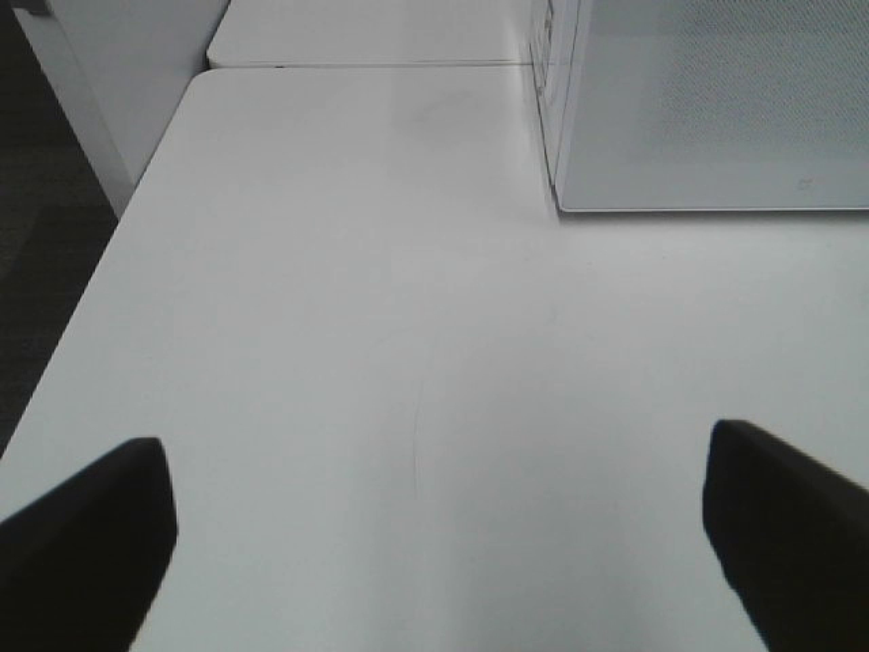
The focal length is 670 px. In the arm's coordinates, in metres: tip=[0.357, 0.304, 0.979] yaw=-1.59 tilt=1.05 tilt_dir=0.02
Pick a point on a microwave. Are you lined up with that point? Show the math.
Microwave: at (680, 105)
Going straight down, the gripper lands: below the image
Error right in the image ≈ 0.160 m
Error up in the image ≈ 0.334 m
Image right, in the arm's axes = (cos(yaw), sin(yaw)) = (cos(-1.59), sin(-1.59)) = (-0.019, -1.000)
Image up, in the arm's axes = (-sin(yaw), cos(yaw)) = (1.000, -0.019)
Move = error right × image right + error up × image up = 0.160 × (-0.019, -1.000) + 0.334 × (1.000, -0.019) = (0.331, -0.166) m
Goal = tip + move = (0.357, 0.304) + (0.331, -0.166) = (0.688, 0.138) m
Distance to move = √(0.331² + (-0.166)²) = 0.370 m
Lined up (within 0.02 m)? 0.370 ≥ 0.02, so no
